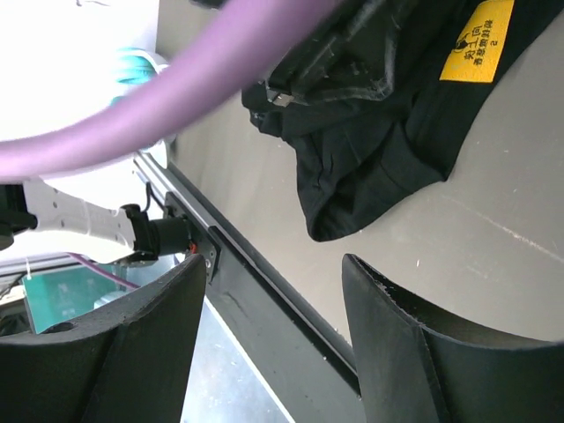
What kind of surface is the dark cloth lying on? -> It is lying on a flat, plain, light beige-grey surface.
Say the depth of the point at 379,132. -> About 10.8 inches
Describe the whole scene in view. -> A crumpled dark cloth with a yellow patch lies on a pale, flat surface, with two black gripper fingers reaching in from the bottom. A blurry pinkish-purple tube crosses the upper left. Beyond the dark edge of the surface are white and black equipment and a teal-green object.
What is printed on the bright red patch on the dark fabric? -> The patch is yellow rather than red, and it has dark writing on it that is hard to read.
